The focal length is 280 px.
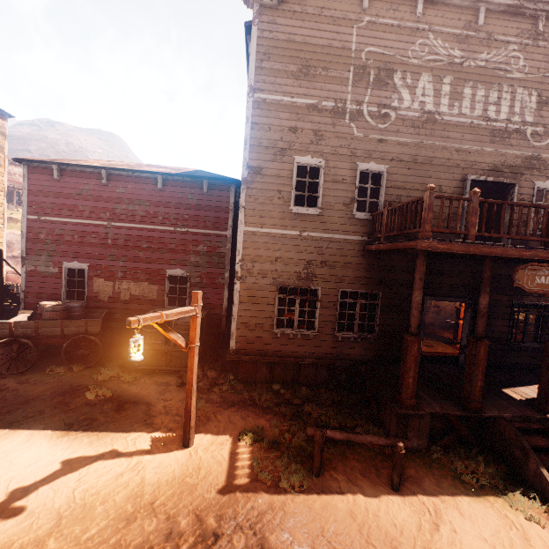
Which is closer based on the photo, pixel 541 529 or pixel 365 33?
pixel 541 529

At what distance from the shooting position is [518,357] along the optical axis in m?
9.63

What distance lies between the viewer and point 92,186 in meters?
11.2

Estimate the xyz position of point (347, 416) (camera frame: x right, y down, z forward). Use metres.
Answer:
(2.00, 3.86, 7.67)

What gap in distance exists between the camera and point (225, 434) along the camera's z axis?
21.8ft

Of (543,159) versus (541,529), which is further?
(543,159)

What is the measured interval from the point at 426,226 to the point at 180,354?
8.40 meters

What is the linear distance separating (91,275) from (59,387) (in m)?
4.66

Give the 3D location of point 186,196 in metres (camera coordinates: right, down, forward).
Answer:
(-3.54, -3.13, 11.40)

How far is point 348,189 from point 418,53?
4.73 metres

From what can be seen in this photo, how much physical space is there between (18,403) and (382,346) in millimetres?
10392

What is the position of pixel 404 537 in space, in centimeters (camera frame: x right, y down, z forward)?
(206, 416, 445)

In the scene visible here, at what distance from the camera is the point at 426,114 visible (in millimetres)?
8826

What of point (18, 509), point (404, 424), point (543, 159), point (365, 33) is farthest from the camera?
point (543, 159)

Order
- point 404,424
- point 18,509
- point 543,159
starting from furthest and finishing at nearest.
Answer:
point 543,159 → point 404,424 → point 18,509

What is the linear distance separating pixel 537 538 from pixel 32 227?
16.5 metres

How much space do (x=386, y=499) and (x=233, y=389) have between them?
502 centimetres

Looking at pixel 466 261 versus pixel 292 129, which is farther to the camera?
pixel 466 261

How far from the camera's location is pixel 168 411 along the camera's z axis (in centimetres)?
739

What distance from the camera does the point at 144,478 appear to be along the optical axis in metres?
5.23

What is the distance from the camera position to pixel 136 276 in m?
11.5

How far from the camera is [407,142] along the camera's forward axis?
8876 millimetres

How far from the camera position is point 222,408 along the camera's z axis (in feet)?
25.3
